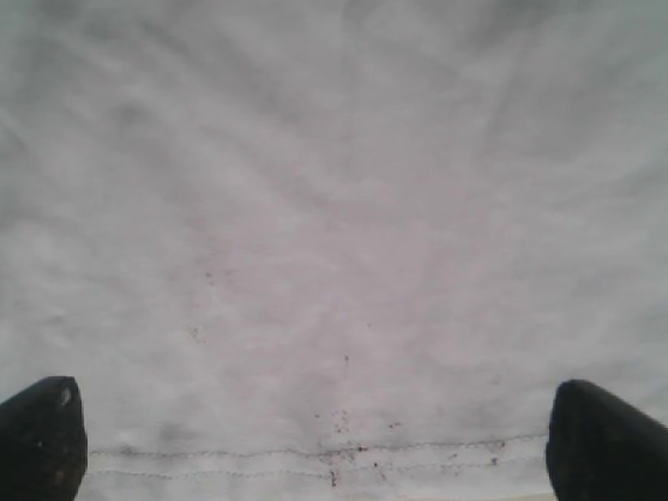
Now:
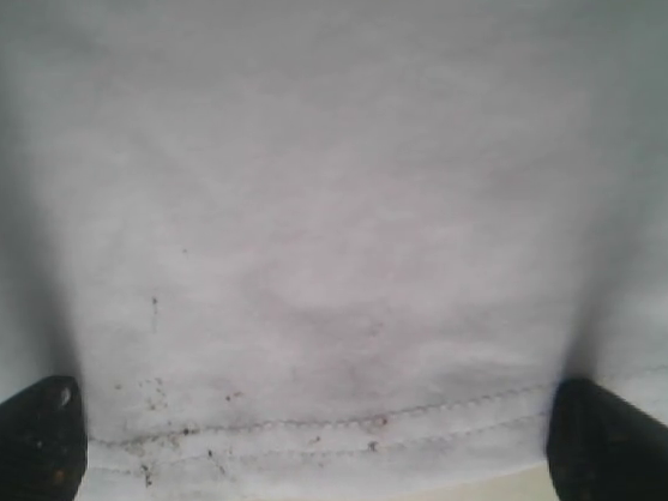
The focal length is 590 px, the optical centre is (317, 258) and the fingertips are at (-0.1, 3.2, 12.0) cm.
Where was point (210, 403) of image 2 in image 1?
[378, 429]
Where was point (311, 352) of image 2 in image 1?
[451, 396]
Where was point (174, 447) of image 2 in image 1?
[351, 460]
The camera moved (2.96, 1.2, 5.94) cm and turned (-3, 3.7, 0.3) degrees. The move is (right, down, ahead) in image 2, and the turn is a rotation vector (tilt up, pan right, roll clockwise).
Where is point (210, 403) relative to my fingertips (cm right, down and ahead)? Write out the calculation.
Match in image 1: (378, 429)
Lens distortion: small
Without the rotation = (378, 429) rotated by (3, -3.7, -0.3) degrees = (340, 395)
Disparity in x = 340 - 210 = 130 px
Pixels from centre = 340 - 317 = 23 px
Depth = (focal length * move right - pixels from centre * move ahead) / disparity = (590 * 2.96 - 23 * 5.94) / 130 = (1746.4 - 136.62) / 130 = 1609.78 / 130 = 12.4 cm
Right of the camera = (x - centre x) * depth / focal length = (210 - 317) * 12.4 / 590 = -2.2 cm
Down from the camera = (y - centre y) * depth / focal length = (403 - 258) * 12.4 / 590 = 3.0 cm
From the fingertips = (right, down, depth) - fingertips = (-2.2, 3.0, 12.4) - (-0.1, 3.2, 12.0) = (-2.1, -0.2, 0.4) cm
Would closing now pinch that exact spot? maybe
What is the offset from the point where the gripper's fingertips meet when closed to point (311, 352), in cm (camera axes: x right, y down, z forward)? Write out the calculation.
Match in image 1: (451, 396)
Lens distortion: small
Without the rotation = (451, 396) rotated by (3, -3.7, -0.3) degrees = (411, 362)
Disparity in x = 411 - 311 = 100 px
Pixels from centre = 411 - 317 = 94 px
Depth = (focal length * move right - pixels from centre * move ahead) / disparity = (590 * 2.96 - 94 * 5.94) / 100 = (1746.4 - 558.36) / 100 = 1188.04 / 100 = 11.9 cm
Right of the camera = (x - centre x) * depth / focal length = (311 - 317) * 11.9 / 590 = -0.1 cm
Down from the camera = (y - centre y) * depth / focal length = (352 - 258) * 11.9 / 590 = 1.9 cm
From the fingertips = (right, down, depth) - fingertips = (-0.1, 1.9, 11.9) - (-0.1, 3.2, 12.0) = (0.0, -1.3, -0.1) cm
Would closing now pinch that exact spot? maybe
